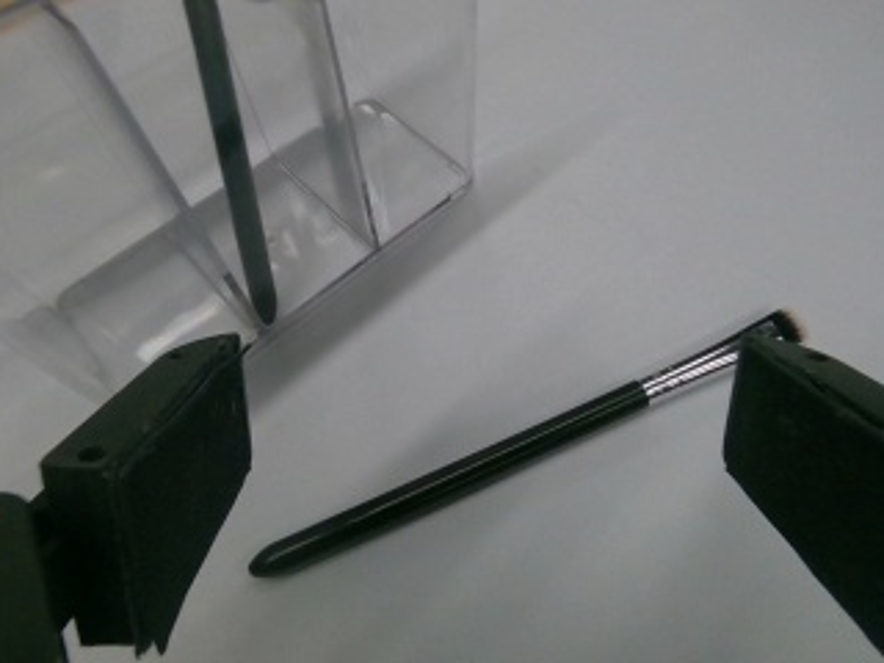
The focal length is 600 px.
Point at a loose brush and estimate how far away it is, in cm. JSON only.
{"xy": [515, 448], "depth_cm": 14.5}
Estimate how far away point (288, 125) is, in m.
0.124
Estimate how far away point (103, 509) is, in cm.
6.2
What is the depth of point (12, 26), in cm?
8.0
